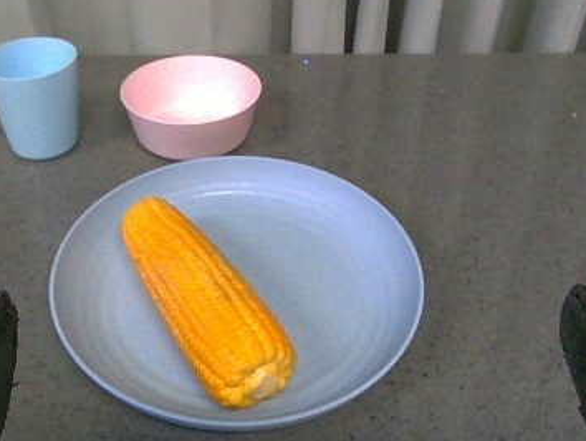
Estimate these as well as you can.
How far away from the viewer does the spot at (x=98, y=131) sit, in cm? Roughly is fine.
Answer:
58
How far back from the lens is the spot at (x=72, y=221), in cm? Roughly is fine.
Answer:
48
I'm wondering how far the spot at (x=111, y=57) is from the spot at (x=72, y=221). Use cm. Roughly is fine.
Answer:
29
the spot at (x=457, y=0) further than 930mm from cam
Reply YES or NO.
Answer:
NO
